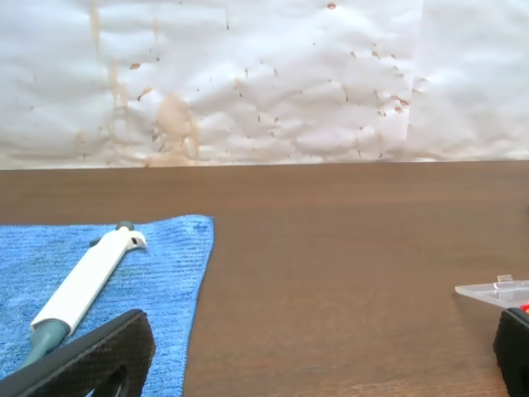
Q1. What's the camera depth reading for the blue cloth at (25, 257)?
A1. about 37.5cm

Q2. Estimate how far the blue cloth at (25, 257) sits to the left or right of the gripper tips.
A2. left: 32.1cm

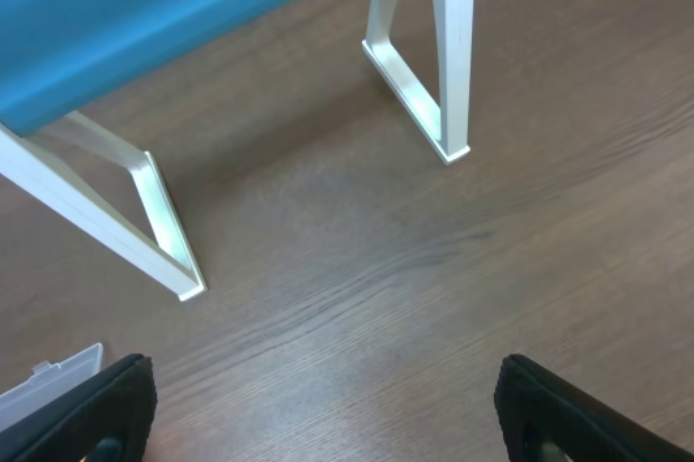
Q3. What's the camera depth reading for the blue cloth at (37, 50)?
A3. about 20.8cm

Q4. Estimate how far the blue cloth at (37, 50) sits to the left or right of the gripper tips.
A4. left: 14.4cm

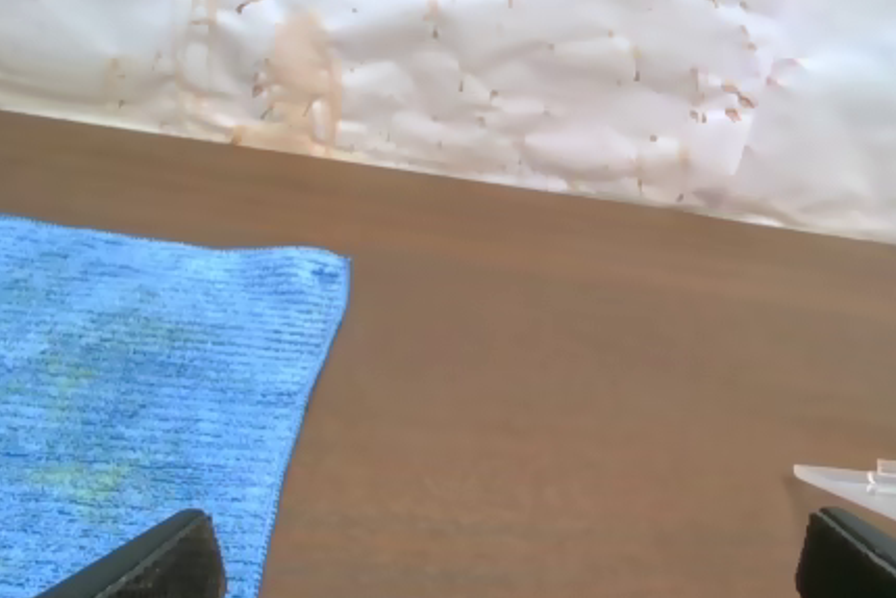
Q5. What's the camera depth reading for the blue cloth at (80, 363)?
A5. about 32.8cm

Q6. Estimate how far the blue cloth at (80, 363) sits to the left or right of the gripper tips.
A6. left: 21.5cm

